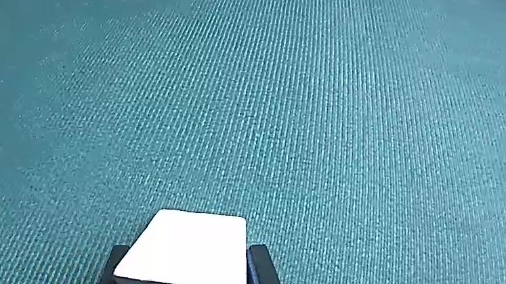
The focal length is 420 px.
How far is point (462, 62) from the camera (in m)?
0.19
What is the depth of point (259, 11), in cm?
22.5
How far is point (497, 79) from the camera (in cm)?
17.7
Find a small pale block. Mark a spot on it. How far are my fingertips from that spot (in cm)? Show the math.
Where the fingertips would meet: pixel (197, 263), depth ≈ 12.9 cm
Small pale block: pixel (185, 270), depth ≈ 9.9 cm
Forward = object depth - fingertip depth = 9.9 - 12.9 = -3.0 cm
Right of the fingertips ≈ -0.3 cm
Down from the fingertips ≈ -0.7 cm
Distance = √(forward² + right² + down²) = √((-3.0)² + (-0.3)² + (-0.7)²) = 3.1 cm
